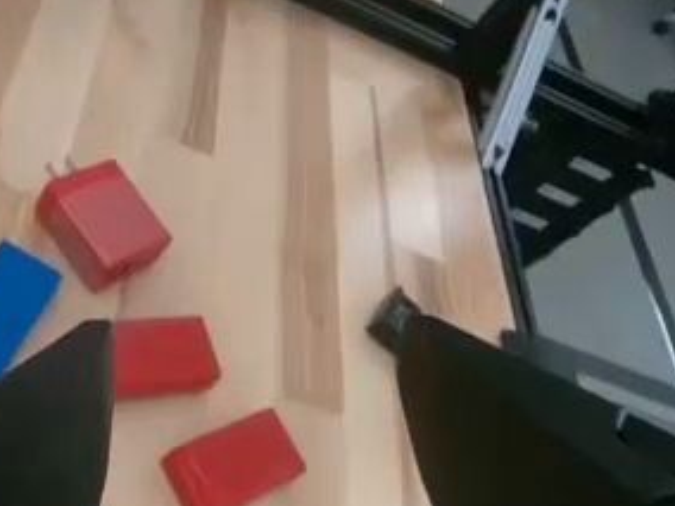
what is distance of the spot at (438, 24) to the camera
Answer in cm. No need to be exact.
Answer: 73 cm from the camera.
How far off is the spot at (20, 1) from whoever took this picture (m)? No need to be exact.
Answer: The camera is 0.46 m from the spot at (20, 1).
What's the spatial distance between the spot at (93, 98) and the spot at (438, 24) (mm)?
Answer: Around 385 mm.
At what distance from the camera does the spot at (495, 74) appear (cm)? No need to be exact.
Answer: 71 cm.
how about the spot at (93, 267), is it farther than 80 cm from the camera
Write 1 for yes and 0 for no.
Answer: 0
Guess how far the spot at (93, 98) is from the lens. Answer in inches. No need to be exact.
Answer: Maybe 18 in.
